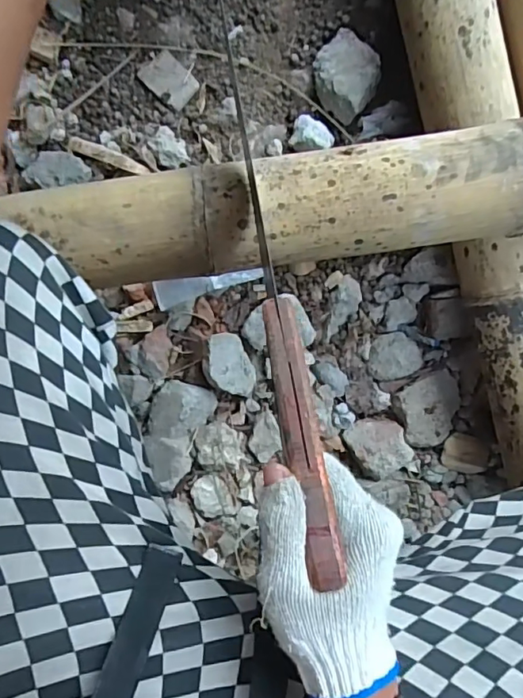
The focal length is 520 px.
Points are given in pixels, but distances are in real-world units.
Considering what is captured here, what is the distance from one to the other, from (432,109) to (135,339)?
423 millimetres

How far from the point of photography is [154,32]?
627 mm

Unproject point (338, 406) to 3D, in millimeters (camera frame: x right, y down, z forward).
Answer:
(98, 73, 662)

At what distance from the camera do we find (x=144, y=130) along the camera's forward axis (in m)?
0.634

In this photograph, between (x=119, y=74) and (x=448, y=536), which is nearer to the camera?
(x=448, y=536)

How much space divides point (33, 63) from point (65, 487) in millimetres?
529

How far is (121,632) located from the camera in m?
0.333

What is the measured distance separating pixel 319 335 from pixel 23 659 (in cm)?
45.4

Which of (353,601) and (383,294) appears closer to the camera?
(353,601)

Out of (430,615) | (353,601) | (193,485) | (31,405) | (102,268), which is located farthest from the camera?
(193,485)

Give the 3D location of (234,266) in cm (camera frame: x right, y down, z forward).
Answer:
(-2.3, -7.3, 46.3)

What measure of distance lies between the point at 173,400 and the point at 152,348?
6.9 cm

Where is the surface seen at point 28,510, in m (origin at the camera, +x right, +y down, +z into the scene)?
(-0.148, 0.102, 0.333)

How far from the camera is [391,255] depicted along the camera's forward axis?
25.16 inches

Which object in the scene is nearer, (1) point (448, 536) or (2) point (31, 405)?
(2) point (31, 405)

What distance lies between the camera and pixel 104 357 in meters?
0.424

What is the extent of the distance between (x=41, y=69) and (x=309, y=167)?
393 millimetres

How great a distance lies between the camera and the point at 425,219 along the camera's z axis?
443 mm

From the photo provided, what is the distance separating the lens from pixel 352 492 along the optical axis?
0.305m

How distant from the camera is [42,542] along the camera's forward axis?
13.09 inches

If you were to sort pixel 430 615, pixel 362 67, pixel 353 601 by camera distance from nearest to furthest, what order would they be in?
1. pixel 353 601
2. pixel 430 615
3. pixel 362 67

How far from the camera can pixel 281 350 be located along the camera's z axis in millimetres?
317

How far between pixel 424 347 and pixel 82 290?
1.366 feet
